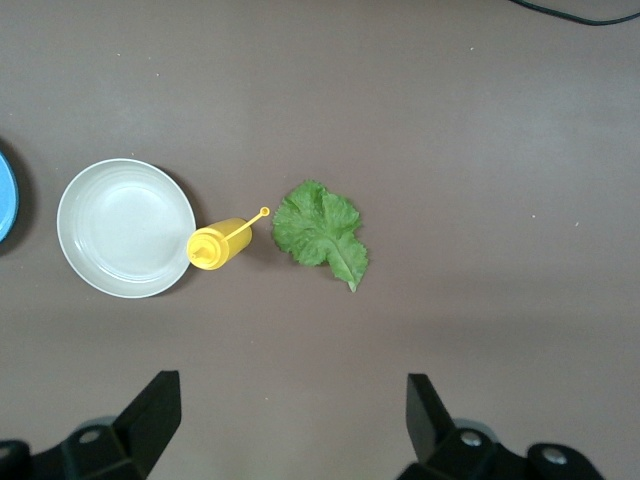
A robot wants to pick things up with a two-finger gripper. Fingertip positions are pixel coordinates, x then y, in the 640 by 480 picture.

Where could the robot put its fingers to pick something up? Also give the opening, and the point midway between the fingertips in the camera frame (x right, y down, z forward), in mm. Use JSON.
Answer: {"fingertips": [[199, 219], [231, 269]], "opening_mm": 67, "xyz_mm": [-123, 4, 442]}

